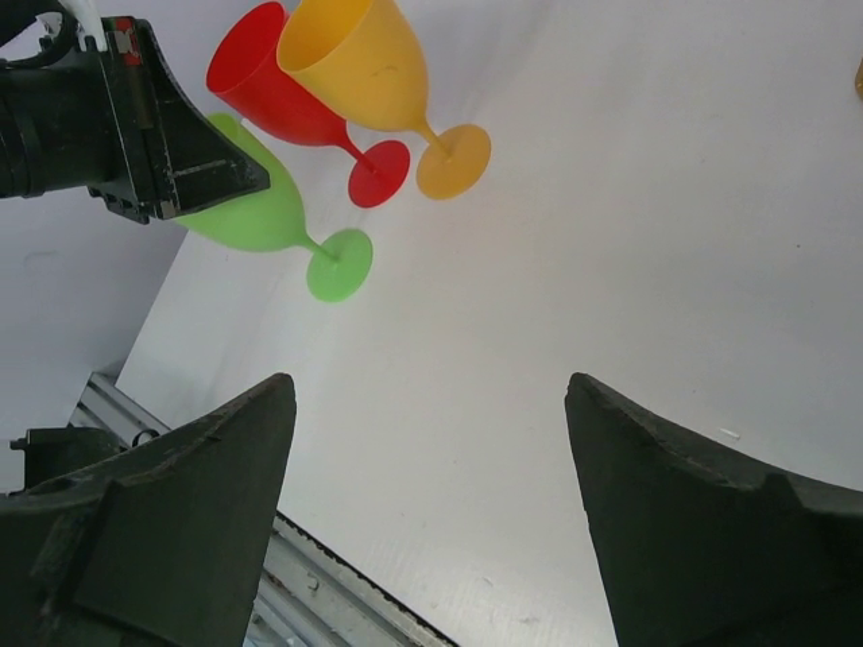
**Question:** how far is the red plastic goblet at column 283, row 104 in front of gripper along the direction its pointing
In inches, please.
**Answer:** 11.4

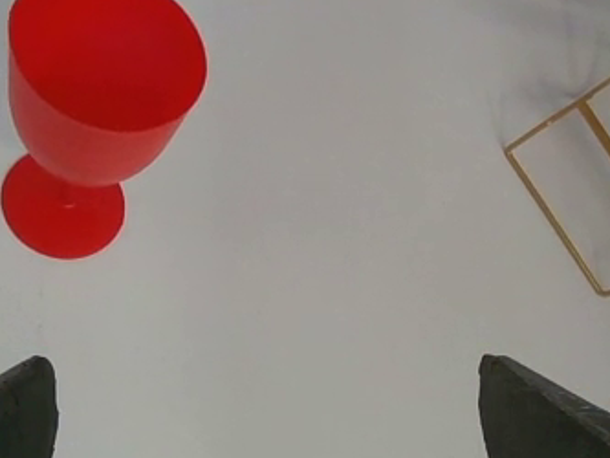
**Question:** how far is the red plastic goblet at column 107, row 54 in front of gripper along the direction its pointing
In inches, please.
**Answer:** 8.4

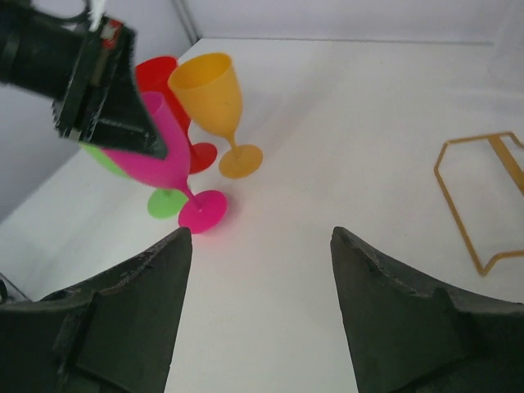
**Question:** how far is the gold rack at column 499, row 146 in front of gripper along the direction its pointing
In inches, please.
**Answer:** 7.5

